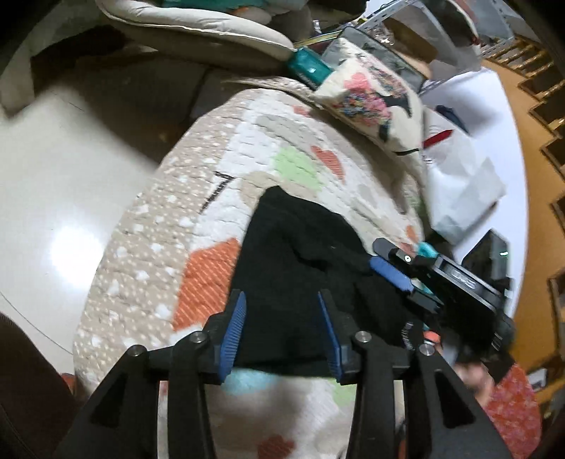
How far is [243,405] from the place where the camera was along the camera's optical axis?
145mm

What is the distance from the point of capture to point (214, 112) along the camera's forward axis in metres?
0.326

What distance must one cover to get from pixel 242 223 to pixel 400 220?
1.629ft

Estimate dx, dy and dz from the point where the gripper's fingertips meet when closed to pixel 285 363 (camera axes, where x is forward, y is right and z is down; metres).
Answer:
(0.048, 0.003, 0.083)

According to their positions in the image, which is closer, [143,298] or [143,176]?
[143,298]

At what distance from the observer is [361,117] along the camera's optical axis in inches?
15.96

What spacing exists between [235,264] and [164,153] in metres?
0.563

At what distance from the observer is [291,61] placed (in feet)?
1.308

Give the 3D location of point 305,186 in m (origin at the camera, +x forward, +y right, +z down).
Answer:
(0.320, 0.036, -0.077)

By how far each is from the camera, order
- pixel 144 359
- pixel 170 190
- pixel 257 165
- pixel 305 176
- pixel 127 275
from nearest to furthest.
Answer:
pixel 144 359, pixel 127 275, pixel 170 190, pixel 257 165, pixel 305 176

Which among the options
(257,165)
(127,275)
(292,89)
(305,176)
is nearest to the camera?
(127,275)

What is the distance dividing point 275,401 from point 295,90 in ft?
1.862

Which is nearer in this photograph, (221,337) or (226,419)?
(221,337)

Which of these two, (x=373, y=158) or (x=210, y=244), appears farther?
(x=373, y=158)

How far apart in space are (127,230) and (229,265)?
0.376ft

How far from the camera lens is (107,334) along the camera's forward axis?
0.126 m

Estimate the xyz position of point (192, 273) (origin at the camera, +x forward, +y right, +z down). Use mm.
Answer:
(179, -79, 31)

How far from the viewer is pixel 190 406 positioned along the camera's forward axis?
4.4 centimetres

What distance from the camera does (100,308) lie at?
0.455 ft

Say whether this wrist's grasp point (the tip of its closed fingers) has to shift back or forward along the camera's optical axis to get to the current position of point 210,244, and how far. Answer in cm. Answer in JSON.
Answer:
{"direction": "forward", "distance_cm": 6.9}

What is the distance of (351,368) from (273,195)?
21.8 cm

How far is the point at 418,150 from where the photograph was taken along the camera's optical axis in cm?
45.1

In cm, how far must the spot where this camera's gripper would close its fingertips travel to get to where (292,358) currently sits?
9.0

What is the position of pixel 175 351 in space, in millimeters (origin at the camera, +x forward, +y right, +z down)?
(65, -39, 42)

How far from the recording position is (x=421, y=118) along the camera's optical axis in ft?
1.718

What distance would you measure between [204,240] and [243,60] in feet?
1.386

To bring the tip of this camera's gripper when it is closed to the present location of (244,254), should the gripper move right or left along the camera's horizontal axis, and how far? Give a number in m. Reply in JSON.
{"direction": "left", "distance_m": 0.036}
